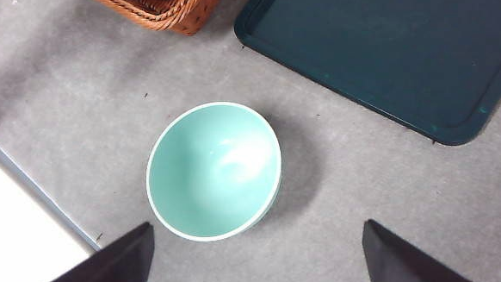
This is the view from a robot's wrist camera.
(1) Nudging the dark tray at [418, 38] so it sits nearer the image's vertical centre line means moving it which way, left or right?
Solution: left
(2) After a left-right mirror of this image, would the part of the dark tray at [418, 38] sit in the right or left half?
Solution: left
